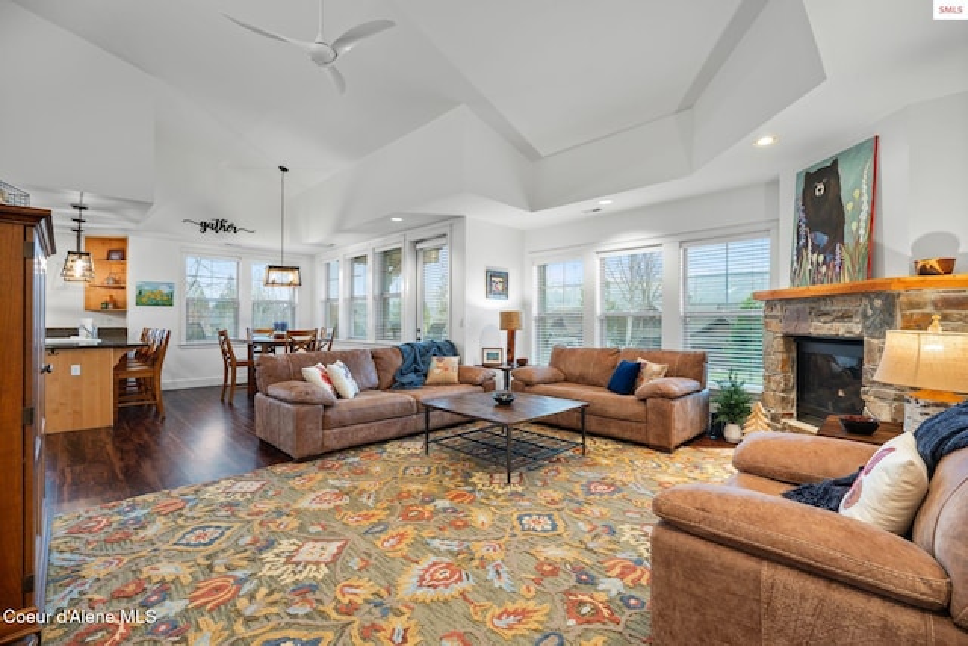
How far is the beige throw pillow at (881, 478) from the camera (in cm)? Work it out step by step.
Opposite edges: (913, 433), (871, 525)
Physical span: about 29.1 cm
Apparent span = sqrt((913 - 871)^2 + (525 - 433)^2) = 101 px
Focal length: about 440 px
Depth = focal length * physical span / apparent span = 440 * 29.1 / 101 = 126.8 cm
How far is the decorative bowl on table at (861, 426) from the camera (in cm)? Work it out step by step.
Opposite edges: (840, 423), (879, 425)
Physical span: about 20.4 cm
Apparent span = sqrt((879 - 840)^2 + (425 - 423)^2) = 39 px
Depth = focal length * physical span / apparent span = 440 * 20.4 / 39 = 230.2 cm
